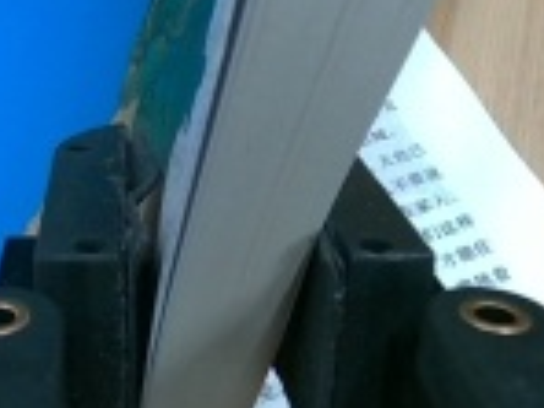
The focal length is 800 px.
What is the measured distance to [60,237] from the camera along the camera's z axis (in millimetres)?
81

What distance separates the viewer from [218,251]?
78 mm

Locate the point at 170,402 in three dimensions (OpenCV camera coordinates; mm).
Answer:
(-11, 22, 87)

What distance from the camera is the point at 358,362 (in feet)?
0.270

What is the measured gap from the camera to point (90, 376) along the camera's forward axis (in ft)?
0.263

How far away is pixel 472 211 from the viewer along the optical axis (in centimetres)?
19.2

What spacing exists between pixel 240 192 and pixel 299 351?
0.023 metres

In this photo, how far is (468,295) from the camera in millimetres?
82

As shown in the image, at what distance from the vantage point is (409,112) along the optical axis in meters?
0.207

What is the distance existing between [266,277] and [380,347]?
0.013 m

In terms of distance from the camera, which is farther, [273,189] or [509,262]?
[509,262]

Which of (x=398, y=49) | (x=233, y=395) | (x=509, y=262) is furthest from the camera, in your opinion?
(x=509, y=262)

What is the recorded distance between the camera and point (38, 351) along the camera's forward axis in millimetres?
69

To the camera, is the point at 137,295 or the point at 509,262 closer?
the point at 137,295

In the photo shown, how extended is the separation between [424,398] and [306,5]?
0.040 m

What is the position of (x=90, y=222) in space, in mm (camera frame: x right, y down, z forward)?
(-20, 2, 85)

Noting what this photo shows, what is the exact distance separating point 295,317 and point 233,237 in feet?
0.053

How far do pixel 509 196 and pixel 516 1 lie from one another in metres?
0.068

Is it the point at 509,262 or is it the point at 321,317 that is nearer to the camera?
the point at 321,317

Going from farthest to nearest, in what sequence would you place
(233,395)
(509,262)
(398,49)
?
(509,262) → (233,395) → (398,49)

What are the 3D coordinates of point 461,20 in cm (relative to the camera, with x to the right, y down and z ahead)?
(5.0, -5.0, 22.8)

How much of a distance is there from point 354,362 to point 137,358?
23 millimetres

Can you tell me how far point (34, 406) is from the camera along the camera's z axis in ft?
0.203
